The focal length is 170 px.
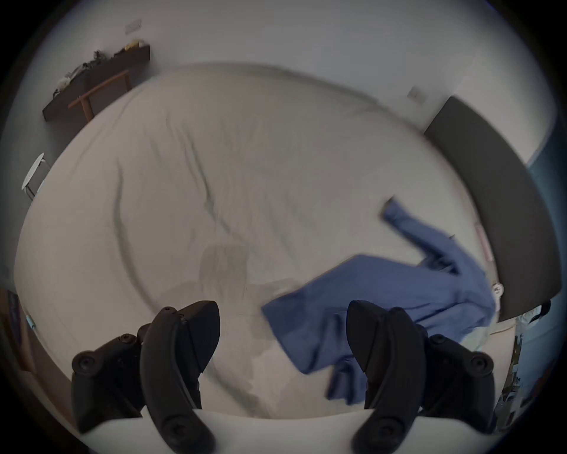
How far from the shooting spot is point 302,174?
0.275 metres

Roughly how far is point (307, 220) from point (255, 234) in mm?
75

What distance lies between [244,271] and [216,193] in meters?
0.116

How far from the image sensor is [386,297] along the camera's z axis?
0.653 ft

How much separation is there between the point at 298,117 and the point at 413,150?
1.807ft

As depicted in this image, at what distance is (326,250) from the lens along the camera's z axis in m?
0.214

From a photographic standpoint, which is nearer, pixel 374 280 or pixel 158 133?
pixel 374 280

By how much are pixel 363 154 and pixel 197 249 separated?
0.415 metres

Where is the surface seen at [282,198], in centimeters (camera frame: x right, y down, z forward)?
(-0.2, -4.2, 24.0)

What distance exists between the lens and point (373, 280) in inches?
8.09

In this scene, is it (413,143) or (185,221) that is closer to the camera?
(185,221)

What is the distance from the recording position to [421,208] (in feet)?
1.079

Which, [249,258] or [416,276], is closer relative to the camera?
[249,258]

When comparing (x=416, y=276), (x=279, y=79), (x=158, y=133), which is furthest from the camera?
(x=279, y=79)

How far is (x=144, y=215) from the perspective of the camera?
179mm

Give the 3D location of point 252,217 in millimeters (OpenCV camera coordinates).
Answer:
(-41, -13, 214)

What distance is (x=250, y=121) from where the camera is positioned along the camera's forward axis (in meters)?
0.333

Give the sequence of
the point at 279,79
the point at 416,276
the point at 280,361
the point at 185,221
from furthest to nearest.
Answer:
the point at 279,79
the point at 416,276
the point at 185,221
the point at 280,361

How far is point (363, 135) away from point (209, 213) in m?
0.490

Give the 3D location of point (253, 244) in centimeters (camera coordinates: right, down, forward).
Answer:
(-3.6, 2.0, 19.7)

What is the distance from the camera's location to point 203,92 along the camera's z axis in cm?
38.8

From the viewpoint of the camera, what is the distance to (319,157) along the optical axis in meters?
0.311

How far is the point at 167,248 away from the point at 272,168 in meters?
0.199
